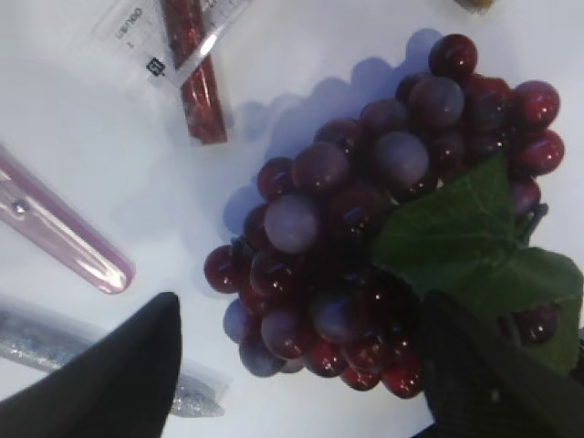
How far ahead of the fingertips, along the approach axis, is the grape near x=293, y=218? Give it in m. 0.02
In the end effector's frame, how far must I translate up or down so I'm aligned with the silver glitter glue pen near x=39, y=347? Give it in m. down by 0.04
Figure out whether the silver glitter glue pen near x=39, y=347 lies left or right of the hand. left
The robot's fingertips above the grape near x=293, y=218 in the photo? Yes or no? No.
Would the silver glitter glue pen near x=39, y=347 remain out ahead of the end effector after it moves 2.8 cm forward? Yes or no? Yes.
